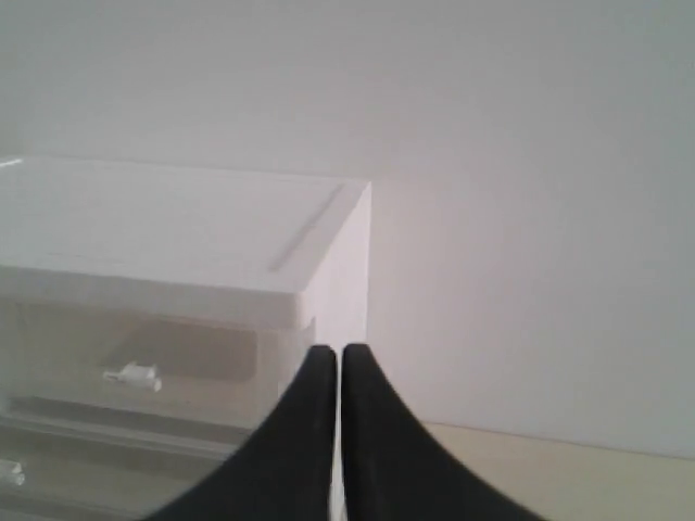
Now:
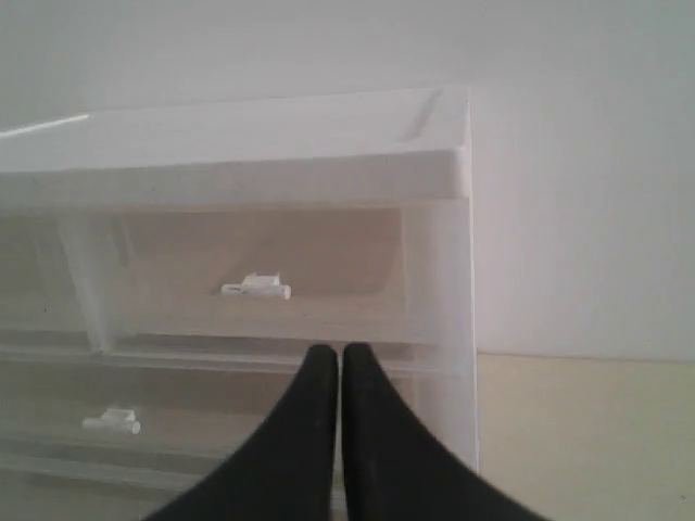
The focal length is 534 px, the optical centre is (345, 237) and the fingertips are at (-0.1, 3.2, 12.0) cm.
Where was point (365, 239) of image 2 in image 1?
[229, 344]
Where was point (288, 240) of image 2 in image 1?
[164, 338]
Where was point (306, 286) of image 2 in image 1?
[177, 377]
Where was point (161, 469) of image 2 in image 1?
[55, 516]
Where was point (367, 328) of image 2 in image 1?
[228, 416]
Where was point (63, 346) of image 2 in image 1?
out of view
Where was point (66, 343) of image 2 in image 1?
out of view
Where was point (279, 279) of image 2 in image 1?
[154, 371]
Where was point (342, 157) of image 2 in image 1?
[209, 287]
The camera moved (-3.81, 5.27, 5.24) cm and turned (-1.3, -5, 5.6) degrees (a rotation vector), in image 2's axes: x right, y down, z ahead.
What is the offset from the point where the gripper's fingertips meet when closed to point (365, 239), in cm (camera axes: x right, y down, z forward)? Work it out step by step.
In image 1: (229, 344)
Lens distortion: small
With the camera's turn undone = (229, 344) rotated by (1.3, 5, -5.6) degrees = (287, 338)
Shift in y = 338 - 239 = 99 px
Pixels from centre = 338 - 237 = 101 px
Depth = (focal length * move down - pixels from centre * move ahead) / shift = (534 * 5.27 - 101 * 5.24) / 99 = (2814.18 - 529.24) / 99 = 2284.94 / 99 = 23.1 cm
Right of the camera = (x - centre x) * depth / focal length = (365 - 345) * 23.1 / 534 = 0.9 cm
Down from the camera = (y - centre y) * depth / focal length = (239 - 237) * 23.1 / 534 = 0.1 cm
Offset = (right, down, depth) - fingertips = (0.9, 0.1, 23.1) - (-0.1, 3.2, 12.0) = (1.0, -3.1, 11.1) cm
Between the fingers? no
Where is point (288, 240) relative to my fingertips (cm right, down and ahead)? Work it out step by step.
In image 1: (164, 338)
Lens distortion: small
With the camera's turn undone = (164, 338) rotated by (1.3, 5, -5.6) degrees = (225, 338)
Shift in y = 338 - 240 = 98 px
Pixels from centre = 338 - 237 = 101 px
Depth = (focal length * move down - pixels from centre * move ahead) / shift = (534 * 5.27 - 101 * 5.24) / 98 = (2814.18 - 529.24) / 98 = 2284.94 / 98 = 23.3 cm
Right of the camera = (x - centre x) * depth / focal length = (288 - 345) * 23.3 / 534 = -2.5 cm
Down from the camera = (y - centre y) * depth / focal length = (240 - 237) * 23.3 / 534 = 0.1 cm
Offset = (right, down, depth) - fingertips = (-2.5, 0.1, 23.3) - (-0.1, 3.2, 12.0) = (-2.4, -3.1, 11.3) cm
Between the fingers? no
